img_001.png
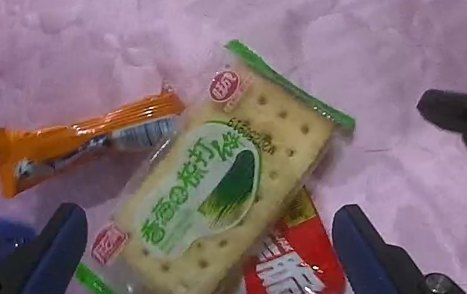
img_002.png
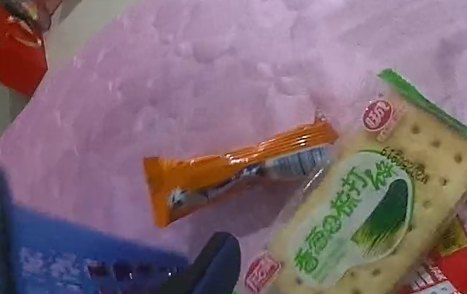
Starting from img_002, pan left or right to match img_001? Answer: Right.
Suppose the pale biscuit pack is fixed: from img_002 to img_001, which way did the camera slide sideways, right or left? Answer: Right.
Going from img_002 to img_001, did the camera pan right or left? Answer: Right.
